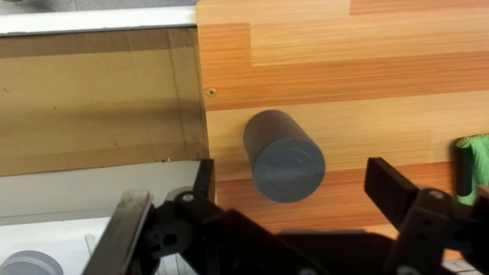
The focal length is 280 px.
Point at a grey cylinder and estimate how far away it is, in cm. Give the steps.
Pixel: (285, 157)
Endpoints: (250, 164), (317, 146)
Apparent size = sqrt((317 - 250)^2 + (164 - 146)^2) = 69 px
Real size ≈ 3.9 cm
Depth = focal length * real size / apparent size = 280 * 3.9 / 69 = 15.8 cm
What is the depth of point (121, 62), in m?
0.278
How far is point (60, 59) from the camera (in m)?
0.271
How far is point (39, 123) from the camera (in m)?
0.298
